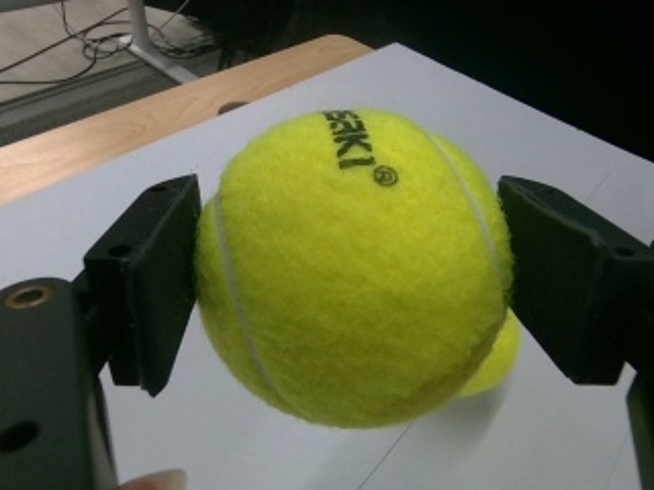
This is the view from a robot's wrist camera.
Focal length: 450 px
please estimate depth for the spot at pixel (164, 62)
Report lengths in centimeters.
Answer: 182 cm
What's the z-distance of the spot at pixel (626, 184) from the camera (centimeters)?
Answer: 43 cm
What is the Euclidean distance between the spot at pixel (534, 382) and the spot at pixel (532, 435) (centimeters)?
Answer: 3 cm
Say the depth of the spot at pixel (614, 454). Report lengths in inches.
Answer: 10 in
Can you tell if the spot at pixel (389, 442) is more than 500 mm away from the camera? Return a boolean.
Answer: false
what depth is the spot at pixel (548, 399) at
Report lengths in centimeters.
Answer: 26 cm
